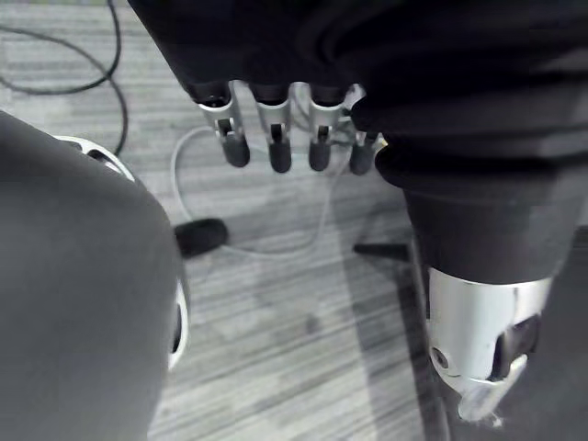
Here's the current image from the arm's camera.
Has the striped floor at <276, 302> got more than 10 in of space between it and the camera?

yes

how much farther is the spot at pixel <284, 356> compared to the spot at pixel <9, 230>
Round it.

roughly 22 in

Need depth of the spot at pixel <481, 403> from the camera. Round it.

roughly 4 in

checking depth order, the spot at pixel <388, 213> or the spot at pixel <59, 130> nearer the camera?

the spot at pixel <59, 130>

Need depth of the spot at pixel <209, 184> from the camera. Round it.

roughly 24 in

